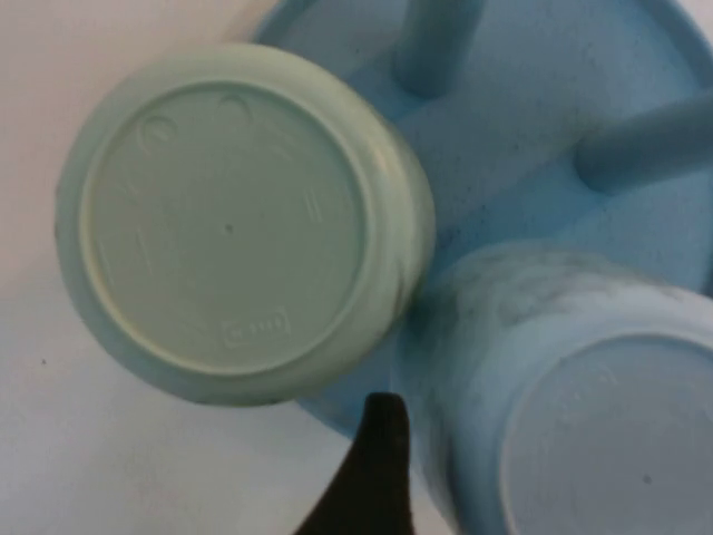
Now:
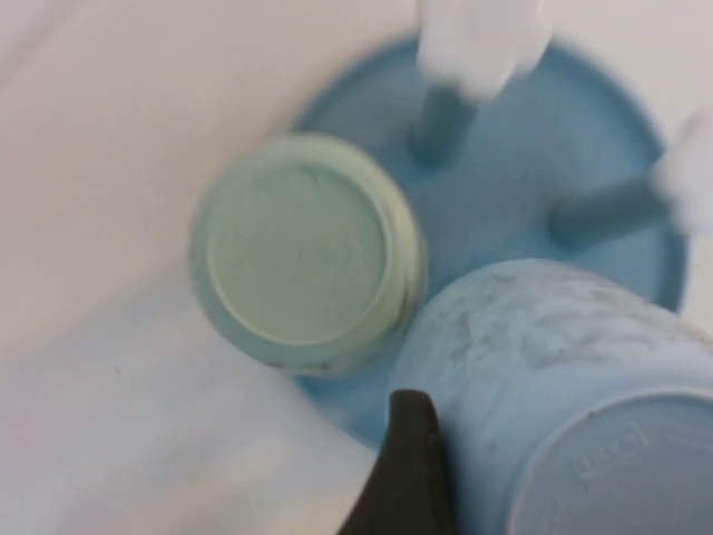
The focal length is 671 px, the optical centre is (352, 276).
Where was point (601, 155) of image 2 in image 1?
[636, 73]
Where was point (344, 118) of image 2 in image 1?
[311, 36]
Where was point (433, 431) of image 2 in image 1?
on the gripper
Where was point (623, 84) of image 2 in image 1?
out of view
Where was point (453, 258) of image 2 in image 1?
[454, 210]
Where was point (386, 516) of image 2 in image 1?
on the gripper
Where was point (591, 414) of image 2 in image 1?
moved
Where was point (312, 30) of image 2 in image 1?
out of view
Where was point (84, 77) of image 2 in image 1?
out of view
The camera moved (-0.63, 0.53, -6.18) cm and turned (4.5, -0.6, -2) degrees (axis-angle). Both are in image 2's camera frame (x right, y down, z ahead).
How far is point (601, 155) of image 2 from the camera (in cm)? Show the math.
Match in image 1: (636, 73)
Lens distortion: small
With the camera's turn undone = (636, 73) rotated by (-4.5, 0.6, 2) degrees = (645, 138)
Shift in x = 645 - 601 = 44 px
Pixels from centre = 645 - 352 = 293 px
Depth = (focal length * move right - pixels from centre * move ahead) / shift = (671 * (-0.63) - 293 * (-6.18)) / 44 = (-422.73 - (-1810.74)) / 44 = 1388.01 / 44 = 31.5 cm
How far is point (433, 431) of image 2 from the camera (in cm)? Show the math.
Match in image 1: it moves with the camera, so can't triangulate
Estimated depth ≈ 9.6 cm
